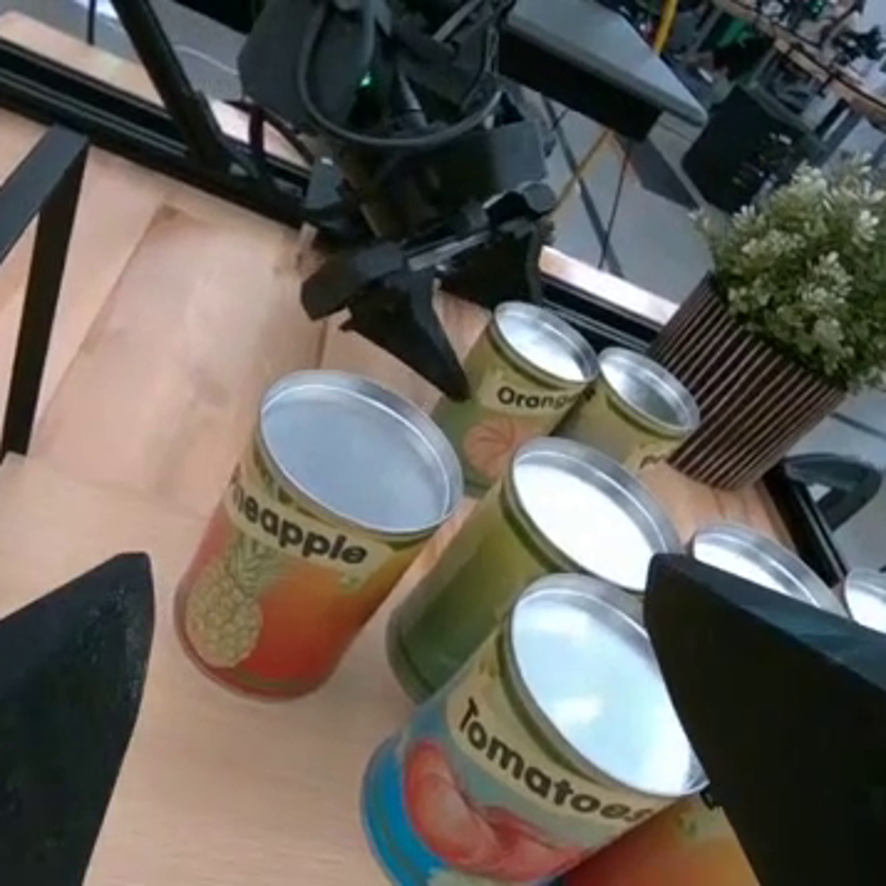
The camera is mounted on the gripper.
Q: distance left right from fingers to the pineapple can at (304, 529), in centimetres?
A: Something like 2 cm left.
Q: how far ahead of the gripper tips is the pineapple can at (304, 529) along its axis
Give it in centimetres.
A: 12 cm from the fingertips.
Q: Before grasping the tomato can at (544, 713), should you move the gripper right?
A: Yes.
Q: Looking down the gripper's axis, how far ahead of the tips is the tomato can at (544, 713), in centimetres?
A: 7 cm ahead.
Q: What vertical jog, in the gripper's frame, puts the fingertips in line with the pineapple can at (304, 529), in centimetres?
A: Go 5 cm down.
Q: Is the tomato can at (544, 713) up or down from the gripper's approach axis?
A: The gripper should go down.
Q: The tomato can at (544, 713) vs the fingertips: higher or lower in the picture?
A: The tomato can at (544, 713) is lower in the picture.
